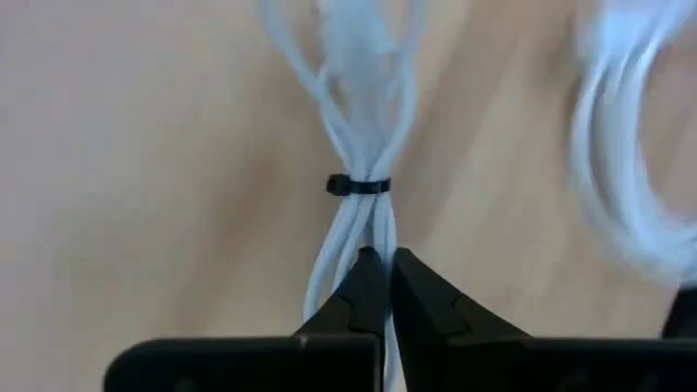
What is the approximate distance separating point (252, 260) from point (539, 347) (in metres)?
0.096

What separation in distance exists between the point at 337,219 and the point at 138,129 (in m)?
0.065

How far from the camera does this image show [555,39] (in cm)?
15.3

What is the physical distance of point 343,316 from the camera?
6.5 cm

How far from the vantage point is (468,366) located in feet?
0.161

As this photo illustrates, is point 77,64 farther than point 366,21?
No

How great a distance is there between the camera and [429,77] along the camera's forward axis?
0.133 m

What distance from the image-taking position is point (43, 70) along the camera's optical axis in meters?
0.093

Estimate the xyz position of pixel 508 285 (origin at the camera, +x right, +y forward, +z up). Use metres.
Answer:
(0.069, 0.155, -0.038)

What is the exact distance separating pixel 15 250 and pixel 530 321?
19.1cm

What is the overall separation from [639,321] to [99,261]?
25.2cm

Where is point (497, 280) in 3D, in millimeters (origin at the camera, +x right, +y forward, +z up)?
(63, 153, -35)

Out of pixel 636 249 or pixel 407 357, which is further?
pixel 636 249

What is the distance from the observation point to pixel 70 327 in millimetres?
100

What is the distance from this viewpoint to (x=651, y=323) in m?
0.194

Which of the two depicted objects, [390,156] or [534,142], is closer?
[390,156]

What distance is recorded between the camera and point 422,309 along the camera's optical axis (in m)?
0.070

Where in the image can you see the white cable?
(359, 228)
